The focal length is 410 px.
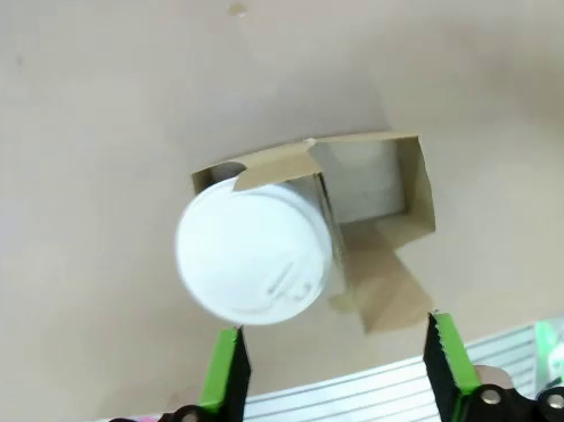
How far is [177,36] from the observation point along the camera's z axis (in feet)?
1.207

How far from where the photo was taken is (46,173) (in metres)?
0.392

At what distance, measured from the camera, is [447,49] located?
1.207ft

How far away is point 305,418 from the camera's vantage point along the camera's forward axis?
0.604 meters

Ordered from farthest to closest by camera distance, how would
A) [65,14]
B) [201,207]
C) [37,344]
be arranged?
[37,344], [65,14], [201,207]

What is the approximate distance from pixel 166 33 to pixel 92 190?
6.79 inches

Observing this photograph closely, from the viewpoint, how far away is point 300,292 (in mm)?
228

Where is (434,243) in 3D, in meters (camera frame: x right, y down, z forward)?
(0.157, 0.033, 0.406)

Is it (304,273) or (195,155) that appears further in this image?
(195,155)

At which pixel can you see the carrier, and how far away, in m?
[410,183], 0.383 m

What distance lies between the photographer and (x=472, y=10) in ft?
1.177

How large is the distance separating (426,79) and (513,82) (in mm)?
100

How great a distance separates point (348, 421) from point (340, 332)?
28.4 cm

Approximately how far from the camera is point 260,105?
0.381 m

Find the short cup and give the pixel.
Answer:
(253, 251)

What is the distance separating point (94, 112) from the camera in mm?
381

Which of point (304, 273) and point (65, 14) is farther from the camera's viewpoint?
point (65, 14)

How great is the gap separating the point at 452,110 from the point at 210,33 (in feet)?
0.812

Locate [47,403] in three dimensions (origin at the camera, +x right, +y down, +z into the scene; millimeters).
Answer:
(-317, 246, 445)
